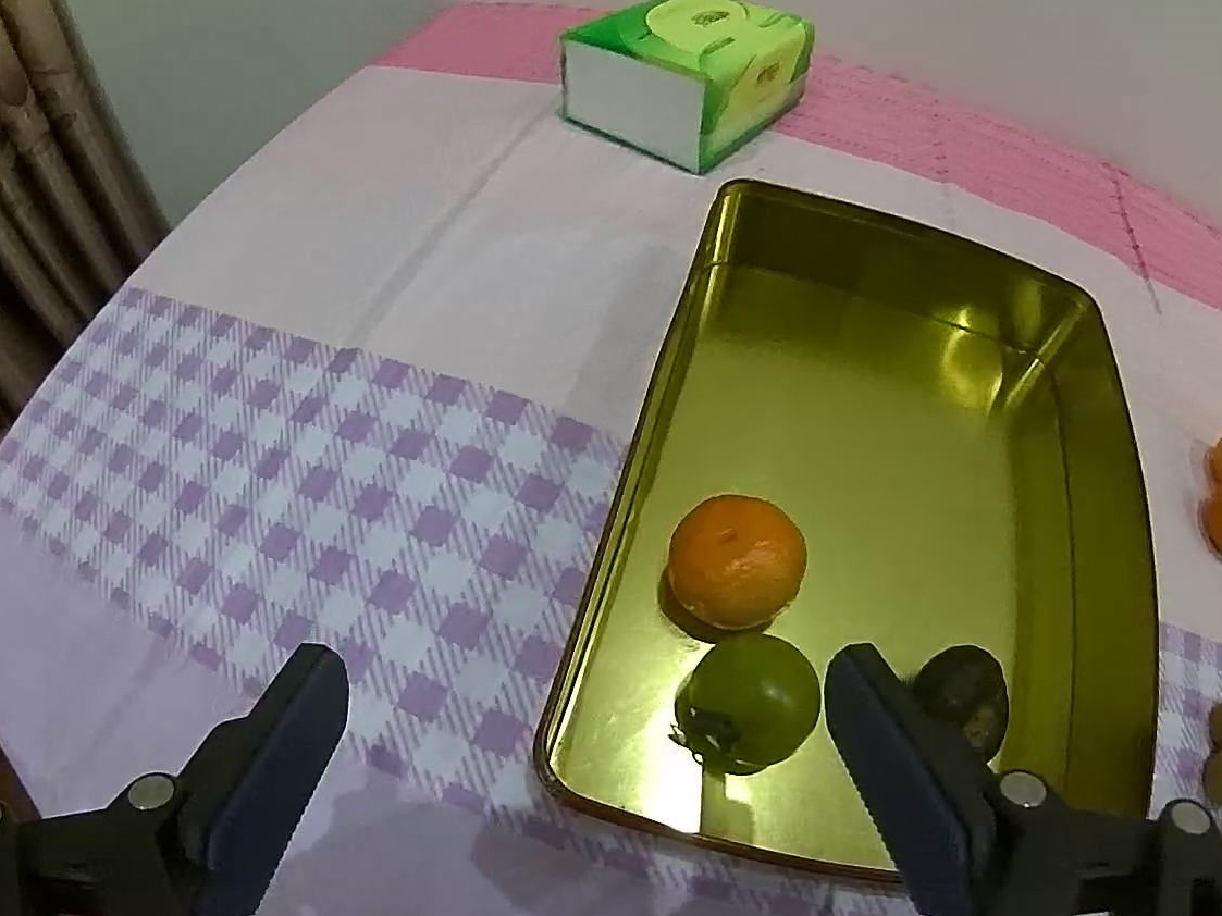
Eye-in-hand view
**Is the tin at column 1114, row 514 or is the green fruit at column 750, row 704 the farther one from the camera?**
The tin

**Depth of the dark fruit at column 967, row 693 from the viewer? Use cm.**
Approx. 16.1 cm

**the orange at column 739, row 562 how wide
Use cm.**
Approx. 3.9 cm

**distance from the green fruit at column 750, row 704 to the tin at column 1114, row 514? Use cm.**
Approx. 15.6 cm

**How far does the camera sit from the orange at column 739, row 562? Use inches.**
Approx. 7.1 in

